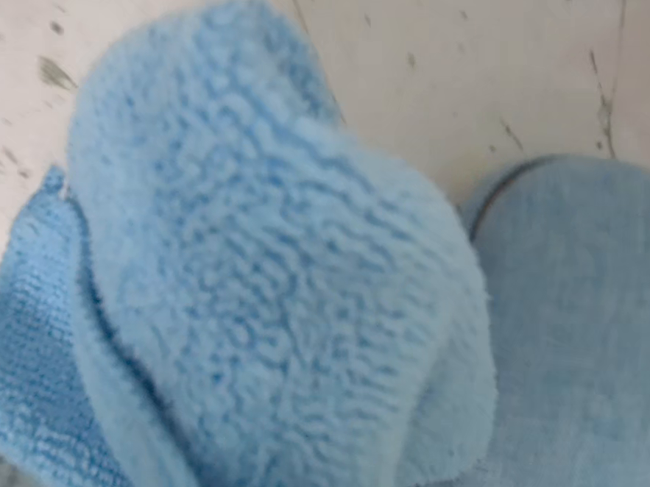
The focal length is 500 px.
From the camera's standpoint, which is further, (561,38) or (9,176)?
(561,38)

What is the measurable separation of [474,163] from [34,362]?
0.431 feet

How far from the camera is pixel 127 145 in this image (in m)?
0.067

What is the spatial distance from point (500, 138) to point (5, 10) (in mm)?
146

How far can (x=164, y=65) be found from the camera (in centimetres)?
6.5

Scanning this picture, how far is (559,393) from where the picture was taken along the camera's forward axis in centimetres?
13.8

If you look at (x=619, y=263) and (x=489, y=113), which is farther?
(x=489, y=113)

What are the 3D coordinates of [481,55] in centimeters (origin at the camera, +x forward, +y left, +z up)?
(15.5, -4.4, 5.1)

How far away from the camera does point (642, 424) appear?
145 millimetres

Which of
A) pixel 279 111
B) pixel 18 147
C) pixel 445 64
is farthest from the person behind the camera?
pixel 445 64

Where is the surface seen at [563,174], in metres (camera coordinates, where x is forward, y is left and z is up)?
(0.136, -0.059, 0.016)

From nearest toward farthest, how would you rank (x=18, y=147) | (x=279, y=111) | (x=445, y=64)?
(x=279, y=111), (x=18, y=147), (x=445, y=64)

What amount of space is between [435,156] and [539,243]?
0.040 metres

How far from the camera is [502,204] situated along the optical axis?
5.43 inches

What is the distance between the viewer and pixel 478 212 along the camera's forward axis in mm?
147

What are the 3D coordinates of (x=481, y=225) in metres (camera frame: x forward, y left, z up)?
(0.141, -0.041, 0.004)

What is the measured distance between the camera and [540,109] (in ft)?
0.530

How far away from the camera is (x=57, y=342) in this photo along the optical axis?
0.085 m

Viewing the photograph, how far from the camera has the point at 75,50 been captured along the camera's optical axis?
13.2 cm

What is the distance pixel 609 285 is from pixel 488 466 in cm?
5.4

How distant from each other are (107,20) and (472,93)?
10.7 cm

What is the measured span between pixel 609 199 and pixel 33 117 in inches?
6.11

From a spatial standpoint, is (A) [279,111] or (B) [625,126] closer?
(A) [279,111]
